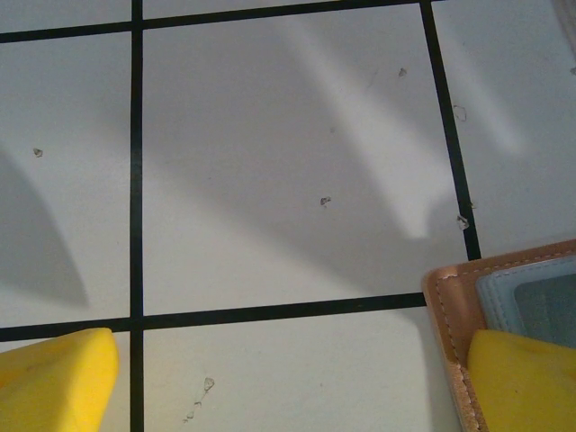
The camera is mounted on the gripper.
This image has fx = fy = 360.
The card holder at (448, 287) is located 4.8 cm from the end effector's fingertips.
